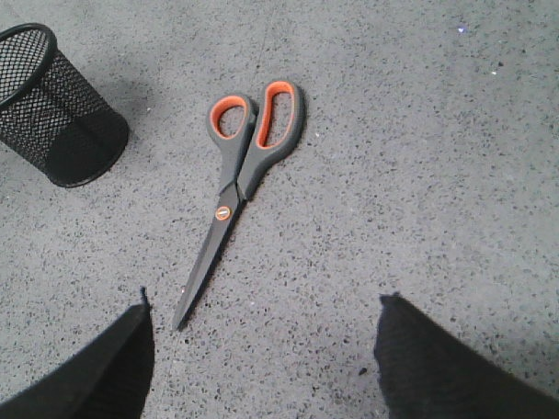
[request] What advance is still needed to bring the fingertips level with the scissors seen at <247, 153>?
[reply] The scissors seen at <247, 153> is 8.5 in ahead.
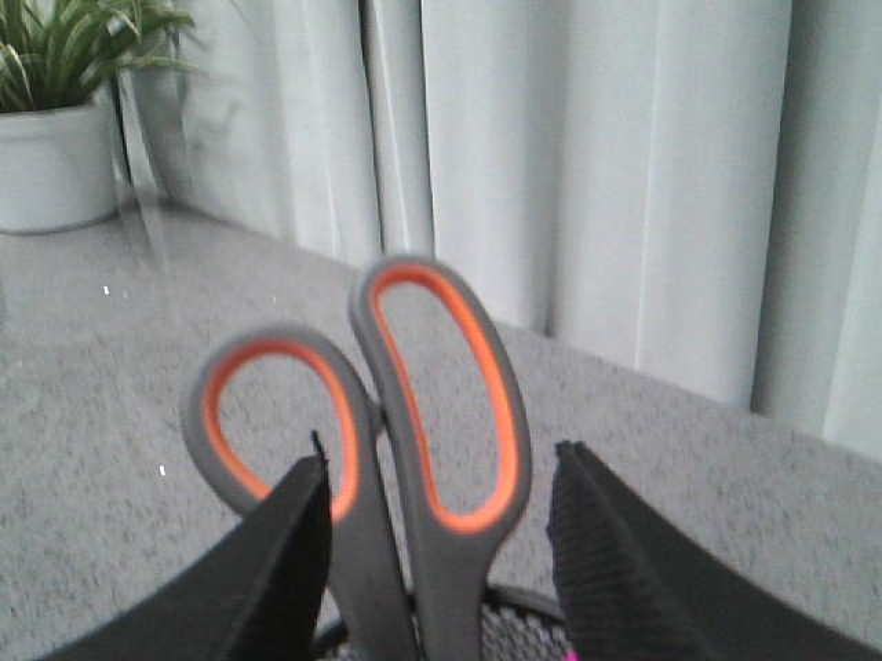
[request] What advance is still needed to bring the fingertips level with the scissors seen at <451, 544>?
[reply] The scissors seen at <451, 544> is 1.0 in ahead.
